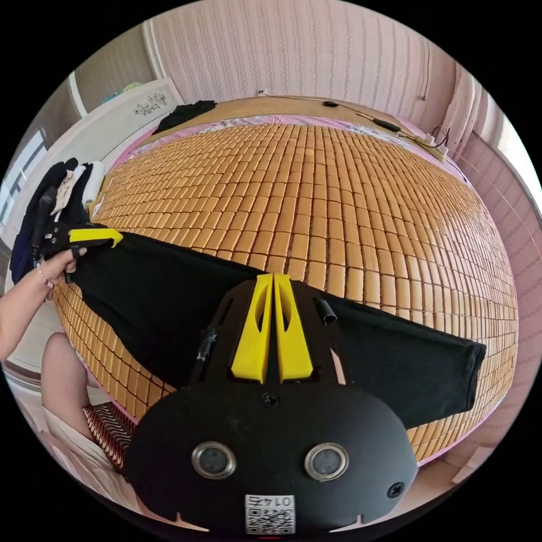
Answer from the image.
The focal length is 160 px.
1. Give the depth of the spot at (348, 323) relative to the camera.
0.167m.
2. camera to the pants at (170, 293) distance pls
0.199m.
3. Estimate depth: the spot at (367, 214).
0.232m.
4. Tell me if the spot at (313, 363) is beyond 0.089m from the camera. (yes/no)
No.
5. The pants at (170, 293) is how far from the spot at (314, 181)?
0.318m.
